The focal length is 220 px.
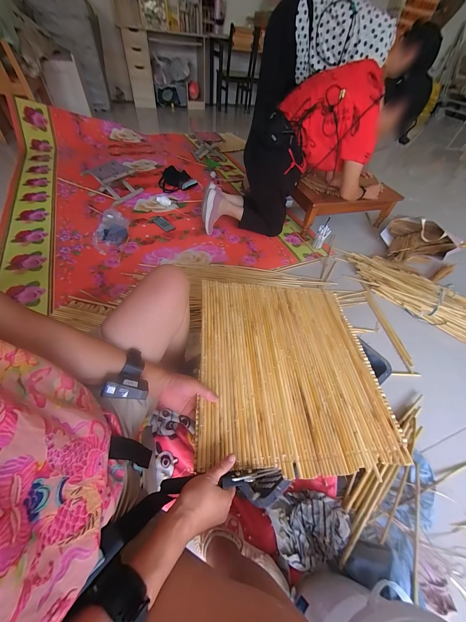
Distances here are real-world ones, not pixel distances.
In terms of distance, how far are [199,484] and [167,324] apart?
0.963ft

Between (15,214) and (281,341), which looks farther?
(15,214)

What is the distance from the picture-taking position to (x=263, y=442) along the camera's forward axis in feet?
1.435

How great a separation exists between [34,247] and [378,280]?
74.05 inches

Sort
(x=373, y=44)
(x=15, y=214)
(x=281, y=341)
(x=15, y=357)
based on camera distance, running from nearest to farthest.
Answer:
(x=15, y=357) → (x=281, y=341) → (x=373, y=44) → (x=15, y=214)

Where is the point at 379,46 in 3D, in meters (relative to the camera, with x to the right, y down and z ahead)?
(0.690, -1.246, 1.059)

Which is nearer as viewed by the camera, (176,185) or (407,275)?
(407,275)

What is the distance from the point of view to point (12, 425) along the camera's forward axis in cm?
20.9

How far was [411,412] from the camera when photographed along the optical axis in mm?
821

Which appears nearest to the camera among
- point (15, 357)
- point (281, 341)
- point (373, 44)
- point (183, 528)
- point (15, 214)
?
point (15, 357)

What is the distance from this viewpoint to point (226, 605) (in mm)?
268

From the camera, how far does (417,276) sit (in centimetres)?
123.1

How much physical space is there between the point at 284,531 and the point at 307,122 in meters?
1.434

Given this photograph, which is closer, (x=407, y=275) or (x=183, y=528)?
(x=183, y=528)

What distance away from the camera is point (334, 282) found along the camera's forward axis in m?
1.250

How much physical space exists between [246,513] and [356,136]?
4.689 feet

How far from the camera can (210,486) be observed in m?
0.343

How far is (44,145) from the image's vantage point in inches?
78.42

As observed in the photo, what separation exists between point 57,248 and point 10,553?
1.413 m

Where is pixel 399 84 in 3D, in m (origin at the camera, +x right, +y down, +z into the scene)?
(0.668, -0.910, 0.903)

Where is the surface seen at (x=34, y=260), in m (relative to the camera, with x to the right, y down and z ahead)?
(-1.023, -0.262, 1.159)

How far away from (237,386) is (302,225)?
138.4 centimetres

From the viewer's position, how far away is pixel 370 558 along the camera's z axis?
1.815 ft
